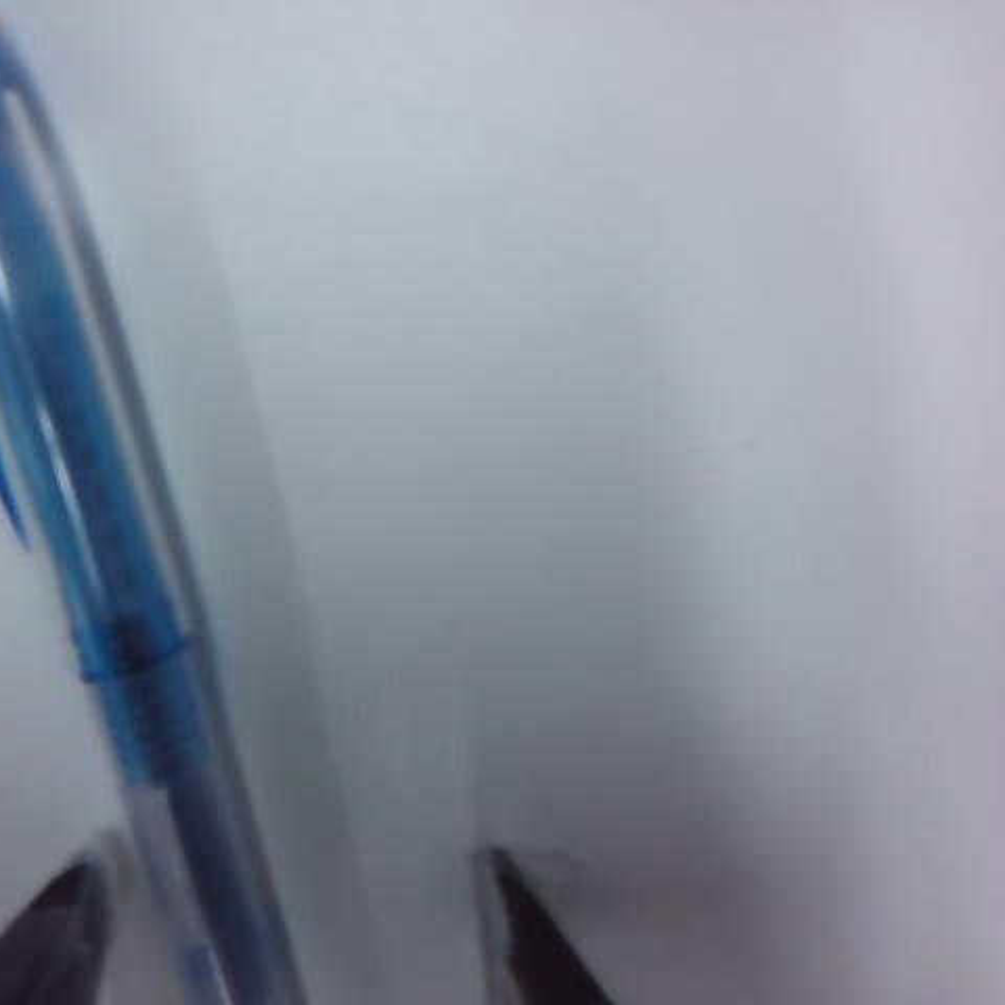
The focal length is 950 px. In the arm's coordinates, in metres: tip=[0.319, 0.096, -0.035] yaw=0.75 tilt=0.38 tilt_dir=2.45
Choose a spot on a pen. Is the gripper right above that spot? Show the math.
Pen: pixel (80, 505)
Where the gripper would land: (290, 814)
Gap right in the picture ≈ -0.019 m
Gap up in the picture ≈ 0.035 m
Picture right, in the arm's axes = (cos(yaw), sin(yaw)) = (cos(0.75), sin(0.75)) = (0.732, 0.682)
Picture up, in the arm's axes = (-sin(yaw), cos(yaw)) = (-0.682, 0.732)
Move = gap right × picture right + gap up × picture up = -0.019 × (0.732, 0.682) + 0.035 × (-0.682, 0.732) = (-0.038, 0.013) m
New position = tip + move = (0.319, 0.096) + (-0.038, 0.013) = (0.281, 0.109) m
Length of the move = √((-0.038)² + 0.013²) = 0.040 m
Lined up (within 0.02 m)? 0.040 ≥ 0.02, so no
